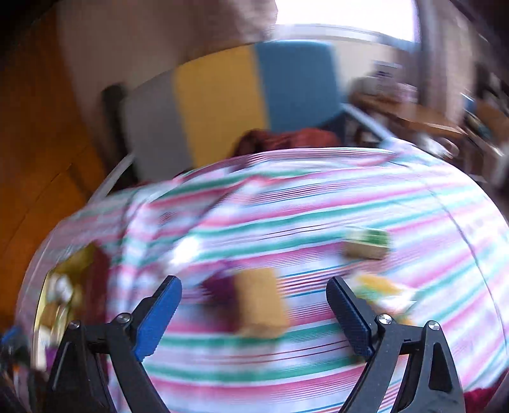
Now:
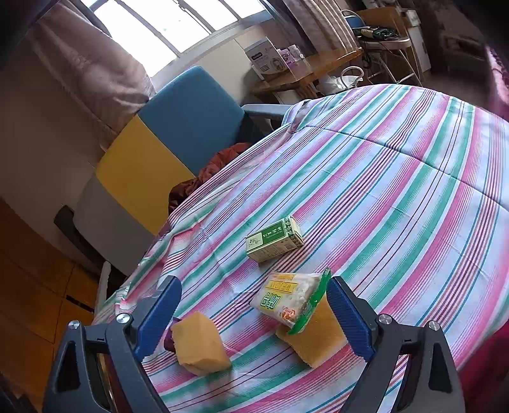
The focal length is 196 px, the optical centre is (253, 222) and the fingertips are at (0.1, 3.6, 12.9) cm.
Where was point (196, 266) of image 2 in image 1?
[269, 218]
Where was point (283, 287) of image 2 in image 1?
[385, 288]
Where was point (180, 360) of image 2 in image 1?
[247, 314]
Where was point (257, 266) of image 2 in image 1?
[341, 254]
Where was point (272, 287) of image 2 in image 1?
[371, 283]
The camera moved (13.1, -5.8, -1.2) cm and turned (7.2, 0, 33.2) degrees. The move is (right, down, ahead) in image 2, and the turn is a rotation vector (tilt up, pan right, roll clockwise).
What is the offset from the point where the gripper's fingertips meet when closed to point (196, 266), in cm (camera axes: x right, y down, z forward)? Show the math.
Same point in image 1: (269, 218)
Lens distortion: small
Without the rotation = (269, 218) rotated by (-7.2, 0, -33.2) degrees = (271, 233)
Parallax in x = 271 - 196 = 75 px
Pixels from centre = 271 - 253 = 18 px
Depth = (focal length * move right - pixels from centre * move ahead) / parallax = (196 * 13.1 - 18 * (-1.2)) / 75 = (2567.6 - (-21.6)) / 75 = 2589.2 / 75 = 34.5 cm
Right of the camera ≈ -10.6 cm
Down from the camera ≈ 8.2 cm
Offset = (right, down, depth) - fingertips = (-10.6, 8.2, 34.5) - (0.1, 3.6, 12.9) = (-10.7, 4.6, 21.6) cm
If I closed now, would that point be between the fingertips? no
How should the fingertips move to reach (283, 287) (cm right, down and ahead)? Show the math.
Same point in image 1: (385, 288)
Lens distortion: too large to triangulate
Estimated depth ≈ 17.3 cm
Right of the camera ≈ 2.8 cm
Down from the camera ≈ 6.0 cm
Offset = (right, down, depth) - fingertips = (2.8, 6.0, 17.3) - (0.1, 3.6, 12.9) = (2.7, 2.4, 4.4) cm
If I closed now, would that point be between the fingertips? no
